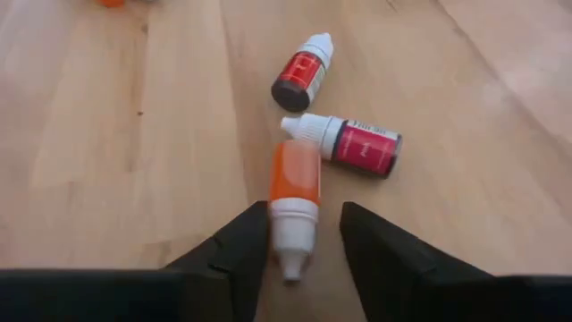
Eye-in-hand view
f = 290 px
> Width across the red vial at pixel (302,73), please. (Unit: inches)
About 0.7in, judging by the image.
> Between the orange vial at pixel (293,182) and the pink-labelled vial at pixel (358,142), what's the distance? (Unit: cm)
~3.0cm
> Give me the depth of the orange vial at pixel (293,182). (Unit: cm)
Roughly 9.6cm from the viewpoint.
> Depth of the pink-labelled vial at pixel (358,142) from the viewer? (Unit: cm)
The camera is 10.6cm from the pink-labelled vial at pixel (358,142).
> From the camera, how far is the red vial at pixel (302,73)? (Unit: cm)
That's 12.3cm.
